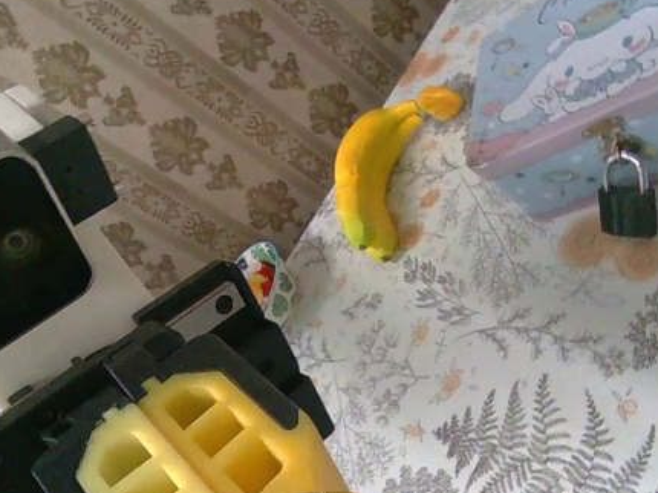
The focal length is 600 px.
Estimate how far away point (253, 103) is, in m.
0.708
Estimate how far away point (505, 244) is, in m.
0.438
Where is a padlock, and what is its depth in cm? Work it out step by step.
Location: (626, 207)
Endpoints: (628, 152), (628, 236)
Apparent size = 236 - 152 = 84 px
Physical size ≈ 4.9 cm
Depth = focal length · physical size / apparent size = 600 · 4.9 / 84 = 35.0 cm
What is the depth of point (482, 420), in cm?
38.5
